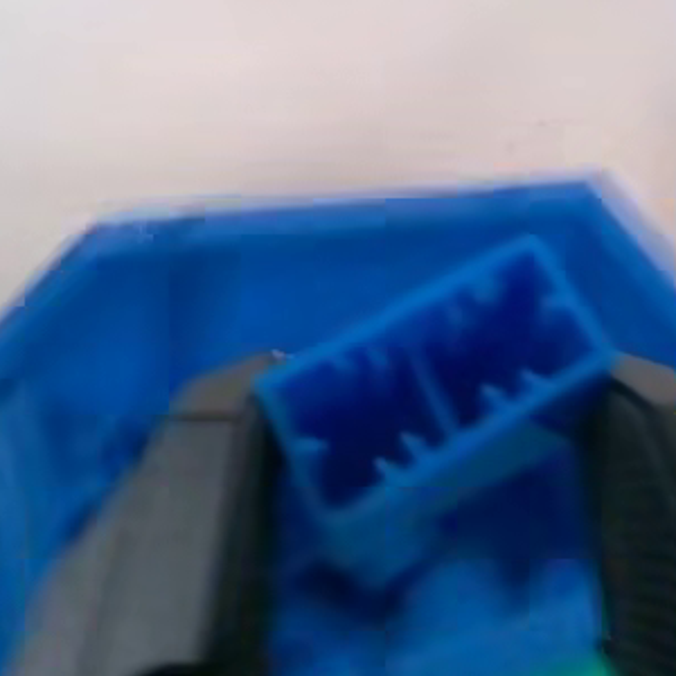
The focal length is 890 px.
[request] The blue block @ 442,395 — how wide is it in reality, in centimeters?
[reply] About 2.1 centimeters.
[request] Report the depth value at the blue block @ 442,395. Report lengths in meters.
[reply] About 0.092 meters.
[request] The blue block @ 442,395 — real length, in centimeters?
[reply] About 3.3 centimeters.
